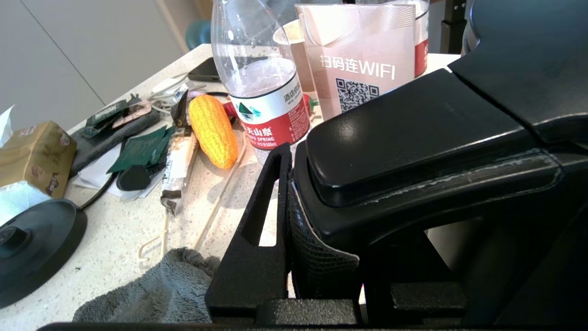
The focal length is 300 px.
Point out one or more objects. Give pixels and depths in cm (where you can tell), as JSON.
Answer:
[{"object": "water bottle", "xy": [266, 92]}, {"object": "grey cloth", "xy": [152, 289], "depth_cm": 24.0}]

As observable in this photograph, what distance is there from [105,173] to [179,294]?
0.996 feet

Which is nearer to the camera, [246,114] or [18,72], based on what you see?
[246,114]

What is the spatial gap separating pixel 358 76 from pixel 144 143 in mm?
332

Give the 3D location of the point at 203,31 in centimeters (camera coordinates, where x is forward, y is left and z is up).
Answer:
(97.2, 29.7, 45.8)

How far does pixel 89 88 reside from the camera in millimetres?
1482

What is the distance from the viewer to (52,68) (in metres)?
1.349

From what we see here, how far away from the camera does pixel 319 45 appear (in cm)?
24.8

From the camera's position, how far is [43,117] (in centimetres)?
135.8

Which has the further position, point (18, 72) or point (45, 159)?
point (18, 72)

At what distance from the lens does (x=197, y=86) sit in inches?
22.37

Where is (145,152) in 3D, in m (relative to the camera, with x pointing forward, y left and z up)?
(0.405, 0.202, 0.024)

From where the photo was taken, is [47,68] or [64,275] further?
[47,68]

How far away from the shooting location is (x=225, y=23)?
213 millimetres

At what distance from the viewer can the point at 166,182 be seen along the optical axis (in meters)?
0.334

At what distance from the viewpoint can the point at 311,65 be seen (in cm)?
27.2

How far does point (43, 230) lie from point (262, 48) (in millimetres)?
339

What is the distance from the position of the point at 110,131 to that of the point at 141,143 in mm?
118
